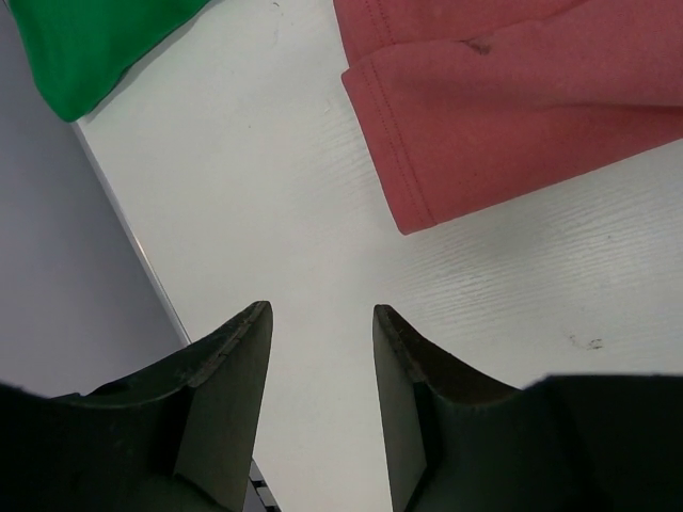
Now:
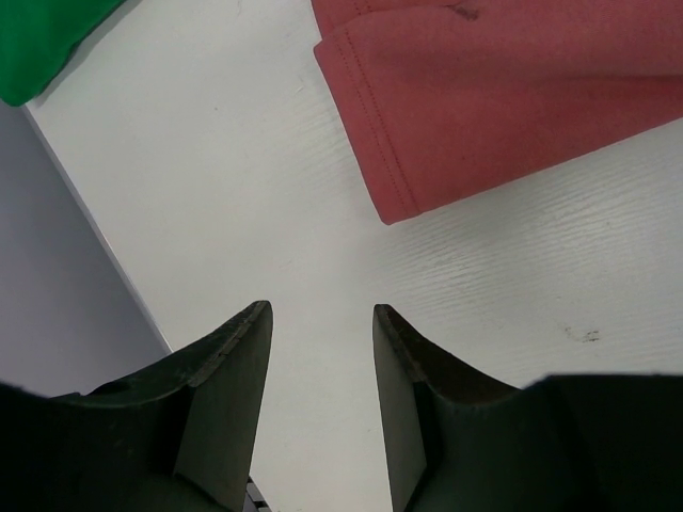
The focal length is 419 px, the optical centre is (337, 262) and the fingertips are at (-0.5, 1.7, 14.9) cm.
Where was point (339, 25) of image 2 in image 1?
[365, 55]
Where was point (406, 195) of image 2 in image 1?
[422, 207]
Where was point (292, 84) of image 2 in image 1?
[320, 106]
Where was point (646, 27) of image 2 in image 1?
[638, 64]
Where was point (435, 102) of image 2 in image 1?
[450, 125]
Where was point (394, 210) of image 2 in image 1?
[411, 221]
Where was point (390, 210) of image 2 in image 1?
[407, 221]
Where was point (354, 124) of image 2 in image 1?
[376, 142]
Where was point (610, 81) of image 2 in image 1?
[609, 108]
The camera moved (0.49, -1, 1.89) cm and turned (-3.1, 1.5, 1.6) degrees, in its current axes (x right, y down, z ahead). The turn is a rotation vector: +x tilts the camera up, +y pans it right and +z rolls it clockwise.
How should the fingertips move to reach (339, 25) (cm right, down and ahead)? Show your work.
Match in image 1: (365, 55)
Lens distortion: small
Corrected for the turn = (365, 55) rotated by (3.1, -1.5, -1.6) degrees = (348, 26)
Shift in x = 348 - 339 = 9 px, too small to triangulate
Estimated depth ≈ 20.0 cm
Right of the camera ≈ 0.1 cm
Down from the camera ≈ -11.5 cm
Offset = (right, down, depth) - fingertips = (0.1, -11.5, 20.0) - (-0.5, 1.7, 14.9) = (0.6, -13.2, 5.1) cm
Between the fingers? no
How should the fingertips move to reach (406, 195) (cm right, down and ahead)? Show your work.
Match in image 1: (422, 207)
Lens distortion: small
Corrected for the turn = (422, 207) rotated by (3.1, -1.5, -1.6) degrees = (409, 182)
Shift in y = 182 - 195 = -13 px
Pixels from centre = 182 - 262 = -80 px
Depth = (focal length × move down - pixels from centre × move ahead) / shift = (419 × (-1) - (-80) × 1.89) / (-13) = (-419 - (-151.2)) / (-13) = -267.8 / (-13) = 20.6 cm
Right of the camera = (x - centre x) × depth / focal length = (406 - 337) × 20.6 / 419 = 3.4 cm
Down from the camera = (y - centre y) × depth / focal length = (195 - 262) × 20.6 / 419 = -3.3 cm
Offset = (right, down, depth) - fingertips = (3.4, -3.3, 20.6) - (-0.5, 1.7, 14.9) = (3.9, -5.0, 5.7) cm
Between the fingers? no
